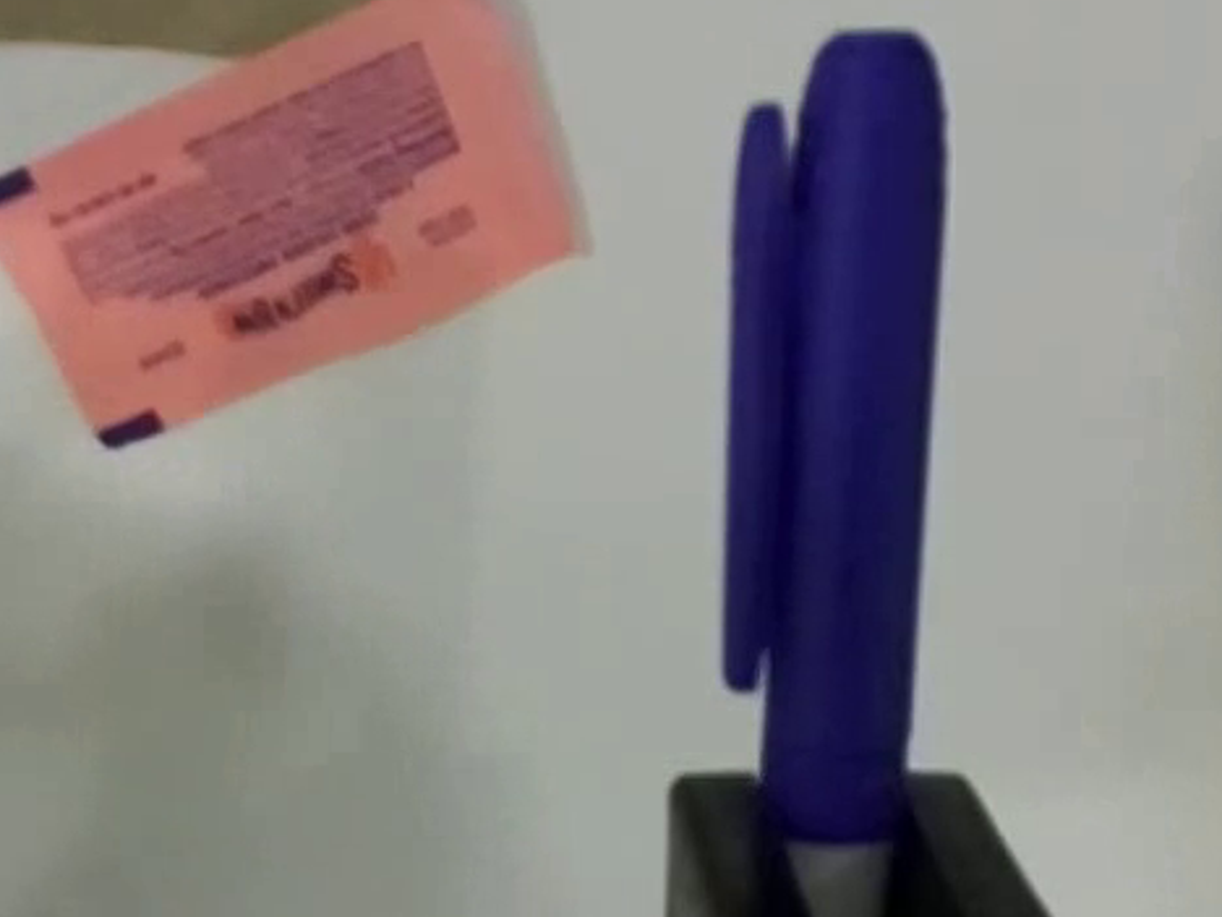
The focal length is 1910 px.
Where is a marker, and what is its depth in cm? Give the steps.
Position in the image: (831, 184)
Opposite edges: (726, 520), (924, 533)
Size in pixels = √((924 - 726)² + (533 - 520)²) = 198 px
Real size ≈ 1.6 cm
Distance from the camera = focal length · real size / size in pixels = 1910 · 1.6 / 198 = 15.4 cm
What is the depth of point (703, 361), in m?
0.230
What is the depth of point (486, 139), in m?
0.217
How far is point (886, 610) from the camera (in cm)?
14.9
